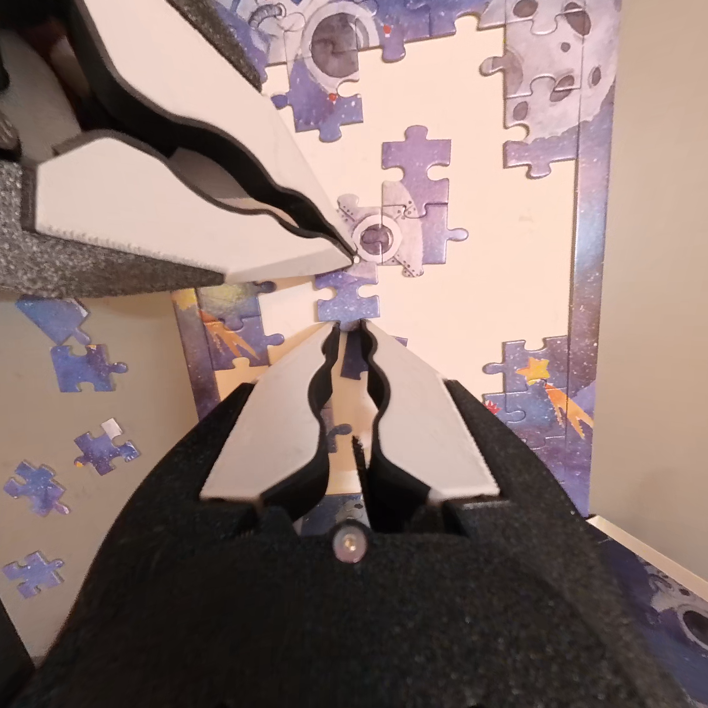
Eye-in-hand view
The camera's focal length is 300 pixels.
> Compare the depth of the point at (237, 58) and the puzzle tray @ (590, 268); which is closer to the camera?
The point at (237, 58).
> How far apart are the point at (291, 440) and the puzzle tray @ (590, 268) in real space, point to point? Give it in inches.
6.3 inches.
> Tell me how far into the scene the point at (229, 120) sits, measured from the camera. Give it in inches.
3.3 inches.
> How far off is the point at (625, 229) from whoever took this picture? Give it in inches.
5.5 inches.
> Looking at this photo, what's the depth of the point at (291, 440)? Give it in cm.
7.5 centimetres.
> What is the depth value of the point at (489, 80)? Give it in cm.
13.1 centimetres.
